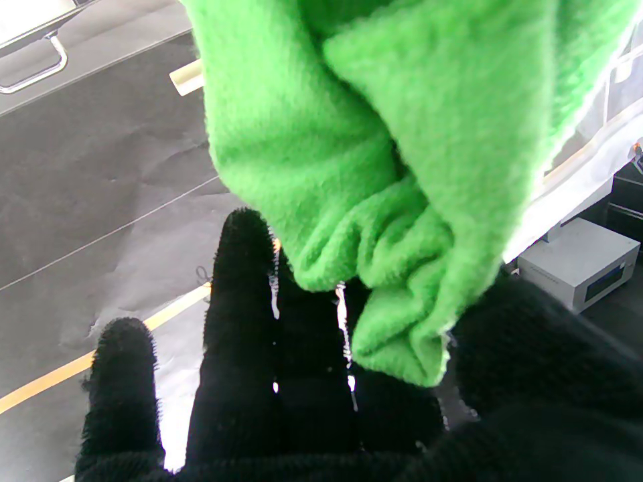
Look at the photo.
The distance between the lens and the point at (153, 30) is 42.8 cm.
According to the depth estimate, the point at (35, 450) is 54.0 cm from the camera.
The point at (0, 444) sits 51.6 cm from the camera.
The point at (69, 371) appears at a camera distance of 52.3 cm.
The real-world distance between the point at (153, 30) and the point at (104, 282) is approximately 33.0 cm.
